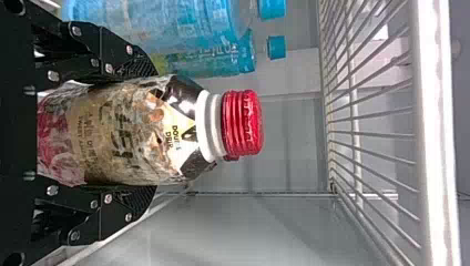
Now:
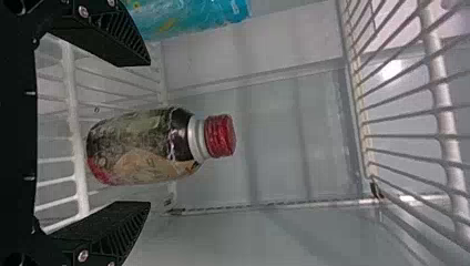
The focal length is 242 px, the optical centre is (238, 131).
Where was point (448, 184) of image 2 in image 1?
[355, 187]
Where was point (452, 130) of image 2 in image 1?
[359, 158]
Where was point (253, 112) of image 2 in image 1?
hidden
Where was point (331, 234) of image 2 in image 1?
[296, 213]
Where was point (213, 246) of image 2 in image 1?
[221, 216]
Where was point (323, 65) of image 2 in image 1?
[306, 94]
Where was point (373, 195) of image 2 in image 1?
[330, 191]
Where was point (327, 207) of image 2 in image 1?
[298, 197]
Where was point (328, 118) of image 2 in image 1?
[307, 132]
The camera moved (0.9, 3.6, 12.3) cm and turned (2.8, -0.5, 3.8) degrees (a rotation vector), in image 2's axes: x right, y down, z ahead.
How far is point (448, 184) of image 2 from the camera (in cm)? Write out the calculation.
Same point in image 1: (355, 187)
Lens distortion: small
Without the rotation = (355, 187) rotated by (-2.8, 0.5, -3.8) degrees = (363, 192)
Shift in x = 363 - 448 = -85 px
Pixels from centre = 363 - 238 = 125 px
Depth = (focal length * move right - pixels from centre * move ahead) / shift = (242 * 0.9 - 125 * 12.3) / (-85) = (217.8 - 1537.5) / (-85) = -1319.7 / (-85) = 15.5 cm
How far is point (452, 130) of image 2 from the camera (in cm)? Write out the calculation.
Same point in image 1: (359, 158)
Lens distortion: small
Without the rotation = (359, 158) rotated by (-2.8, 0.5, -3.8) degrees = (364, 162)
Shift in x = 364 - 452 = -88 px
Pixels from centre = 364 - 238 = 126 px
Depth = (focal length * move right - pixels from centre * move ahead) / shift = (242 * 0.9 - 126 * 12.3) / (-88) = (217.8 - 1549.8) / (-88) = -1332 / (-88) = 15.1 cm
